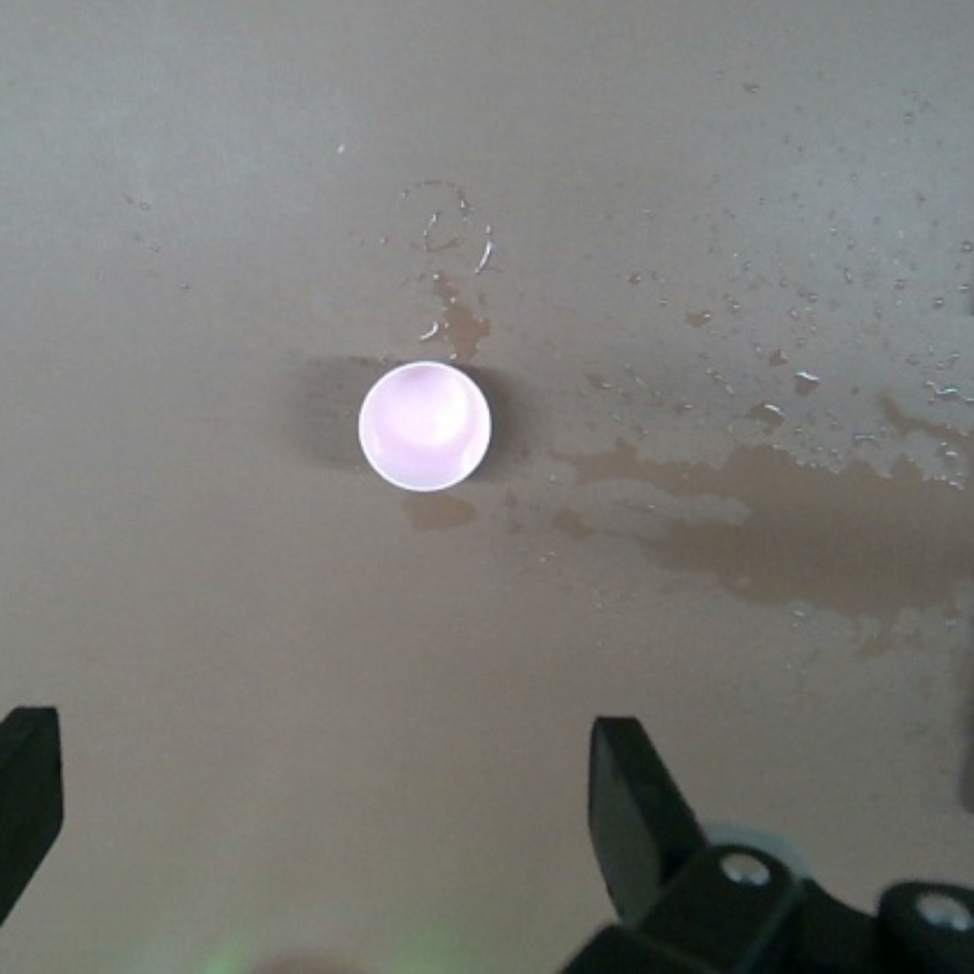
In 3D, how far are the fingertips from the pink cup?

Around 44 cm, I'd say.

